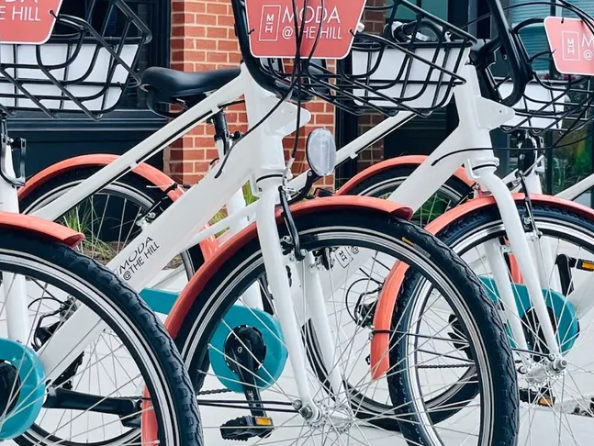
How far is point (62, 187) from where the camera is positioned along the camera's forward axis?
181 inches

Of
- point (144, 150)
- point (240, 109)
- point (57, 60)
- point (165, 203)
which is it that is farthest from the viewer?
point (240, 109)

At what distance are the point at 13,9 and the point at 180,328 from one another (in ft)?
2.57

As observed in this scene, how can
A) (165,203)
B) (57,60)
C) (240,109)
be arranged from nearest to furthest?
(57,60) → (165,203) → (240,109)

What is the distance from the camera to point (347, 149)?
172 inches

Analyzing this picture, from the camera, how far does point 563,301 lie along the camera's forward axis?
160 inches

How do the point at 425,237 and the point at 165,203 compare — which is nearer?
the point at 425,237

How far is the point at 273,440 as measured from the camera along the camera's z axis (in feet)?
11.7

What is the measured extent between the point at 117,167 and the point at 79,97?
816mm

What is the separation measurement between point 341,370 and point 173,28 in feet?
22.1

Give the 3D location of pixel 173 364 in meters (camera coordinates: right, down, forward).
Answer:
(-0.20, 0.23, 2.82)

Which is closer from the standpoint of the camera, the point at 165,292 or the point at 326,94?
the point at 326,94

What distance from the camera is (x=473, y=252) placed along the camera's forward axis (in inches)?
159

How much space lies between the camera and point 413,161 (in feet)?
16.5

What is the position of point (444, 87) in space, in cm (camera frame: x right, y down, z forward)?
(32, -29, 374)

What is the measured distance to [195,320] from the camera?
3375mm

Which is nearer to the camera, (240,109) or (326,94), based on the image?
(326,94)

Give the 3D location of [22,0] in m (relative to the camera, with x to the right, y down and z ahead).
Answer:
(-0.47, -0.38, 2.90)

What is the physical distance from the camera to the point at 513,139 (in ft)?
13.7

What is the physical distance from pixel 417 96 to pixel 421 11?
0.78 ft

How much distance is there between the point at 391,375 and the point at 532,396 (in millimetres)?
377

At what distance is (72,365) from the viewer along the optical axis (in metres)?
3.56

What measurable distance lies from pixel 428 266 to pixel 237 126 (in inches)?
286
